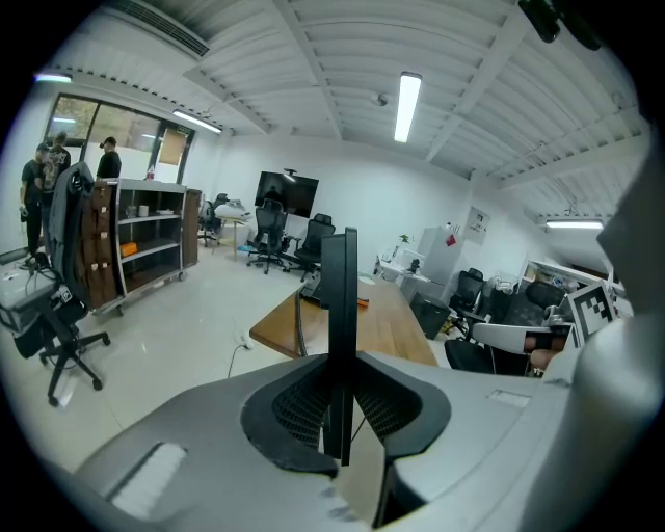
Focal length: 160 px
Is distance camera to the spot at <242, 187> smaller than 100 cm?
no

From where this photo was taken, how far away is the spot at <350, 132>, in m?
2.354 m

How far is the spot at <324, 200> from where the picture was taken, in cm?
270.7 cm

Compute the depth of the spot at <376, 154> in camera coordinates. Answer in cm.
235.8 cm

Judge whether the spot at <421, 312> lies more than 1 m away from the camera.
yes

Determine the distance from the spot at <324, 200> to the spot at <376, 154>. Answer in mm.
1245 mm

